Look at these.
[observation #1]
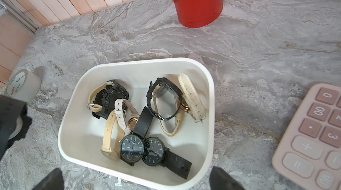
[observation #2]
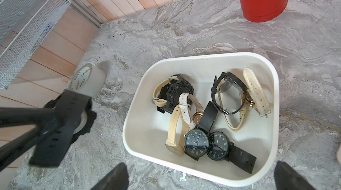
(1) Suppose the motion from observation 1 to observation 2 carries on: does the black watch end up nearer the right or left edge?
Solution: right
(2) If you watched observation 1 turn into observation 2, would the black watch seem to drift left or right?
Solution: right
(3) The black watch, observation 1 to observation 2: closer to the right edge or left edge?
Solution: right edge
